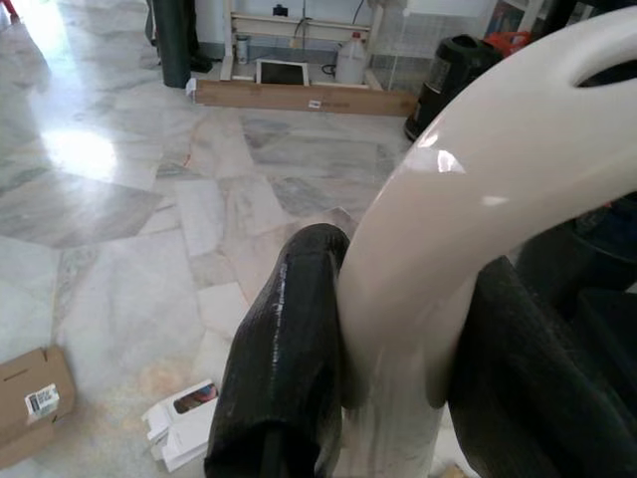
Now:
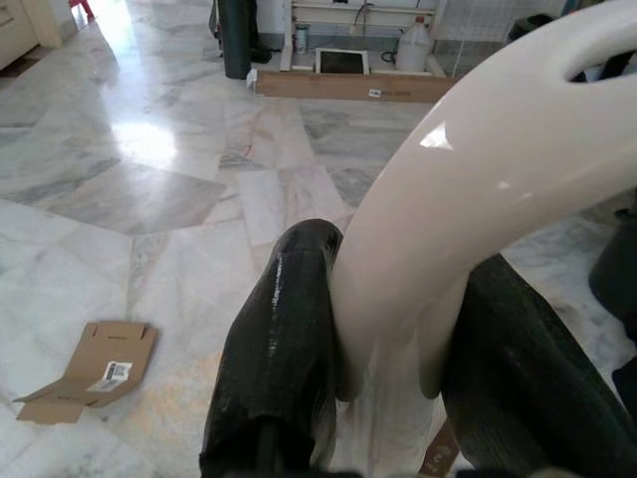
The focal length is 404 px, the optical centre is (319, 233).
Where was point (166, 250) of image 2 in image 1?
[98, 263]
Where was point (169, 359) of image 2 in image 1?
[99, 376]
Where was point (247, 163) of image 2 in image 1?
[185, 173]
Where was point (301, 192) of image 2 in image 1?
[240, 201]
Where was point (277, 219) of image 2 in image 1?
[216, 229]
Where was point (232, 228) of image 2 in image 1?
[169, 239]
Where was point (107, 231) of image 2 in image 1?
[32, 245]
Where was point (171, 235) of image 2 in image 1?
[103, 247]
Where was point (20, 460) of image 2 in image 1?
out of view
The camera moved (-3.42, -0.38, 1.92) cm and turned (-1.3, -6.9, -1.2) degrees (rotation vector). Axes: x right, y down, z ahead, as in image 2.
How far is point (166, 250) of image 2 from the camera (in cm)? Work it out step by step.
Match in image 1: (98, 263)
Lens distortion: small
Without the rotation = (98, 263) rotated by (1.3, 6.9, 1.2) degrees = (157, 249)
Shift in x = 157 - 166 = -9 px, too small to triangulate
Estimated depth ~ 106.6 cm
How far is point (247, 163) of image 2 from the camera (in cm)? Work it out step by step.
Match in image 1: (185, 173)
Lens distortion: small
Without the rotation = (185, 173) rotated by (1.3, 6.9, 1.2) degrees = (238, 163)
Shift in x = 238 - 247 = -9 px, too small to triangulate
Estimated depth ~ 137.3 cm
